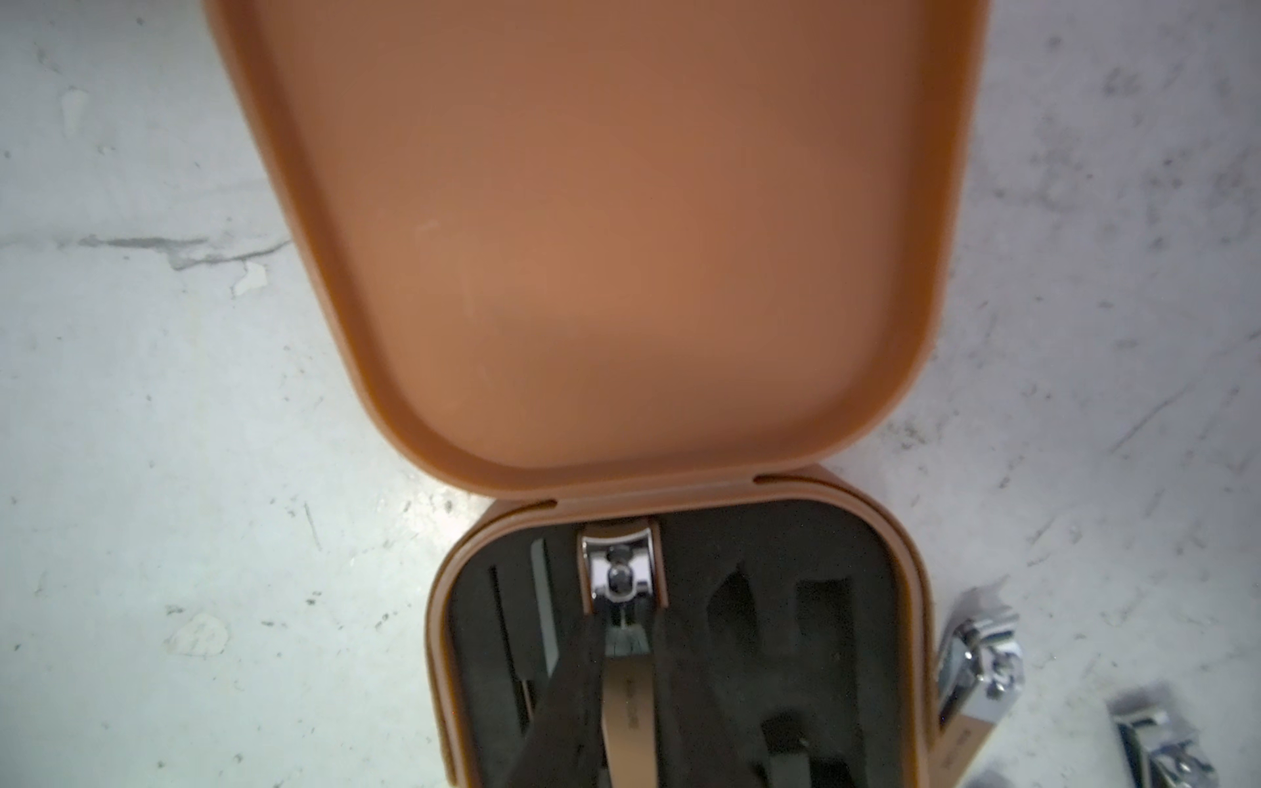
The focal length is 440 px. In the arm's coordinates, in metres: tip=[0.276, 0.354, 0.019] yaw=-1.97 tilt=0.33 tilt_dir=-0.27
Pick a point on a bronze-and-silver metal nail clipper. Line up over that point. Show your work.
Bronze-and-silver metal nail clipper: at (621, 580)
Going straight down, the gripper lands at: (625, 638)
Error right in the image ~ -0.001 m
Error up in the image ~ 0.017 m
Image right, in the arm's axes = (cos(yaw), sin(yaw)) = (cos(-1.97), sin(-1.97)) = (-0.389, -0.921)
Image up, in the arm's axes = (-sin(yaw), cos(yaw)) = (0.921, -0.389)
Move = error right * image right + error up * image up = -0.001 * (-0.389, -0.921) + 0.017 * (0.921, -0.389) = (0.016, -0.006) m
New position = tip + move = (0.276, 0.354) + (0.016, -0.006) = (0.292, 0.348) m
Length of the move = sqrt(0.016**2 + (-0.006)**2) = 0.017 m
Lined up already (within 0.02 m)? 0.017 < 0.02, so yes
